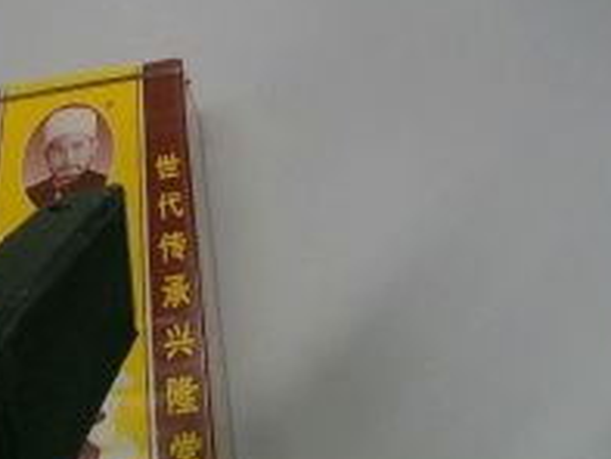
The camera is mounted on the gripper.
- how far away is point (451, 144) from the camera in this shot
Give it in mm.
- about 183mm
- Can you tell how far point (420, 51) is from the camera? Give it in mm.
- about 201mm
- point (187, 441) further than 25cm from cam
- no
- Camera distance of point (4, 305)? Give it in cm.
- about 6.8cm
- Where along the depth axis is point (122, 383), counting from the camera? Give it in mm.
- about 132mm
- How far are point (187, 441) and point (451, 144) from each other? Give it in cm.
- about 10.4cm
